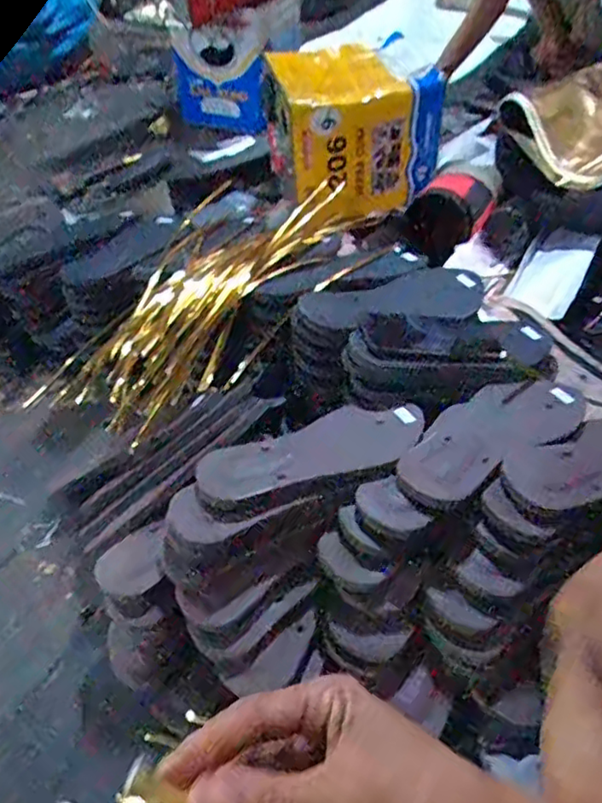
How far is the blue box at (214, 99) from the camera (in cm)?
150.3
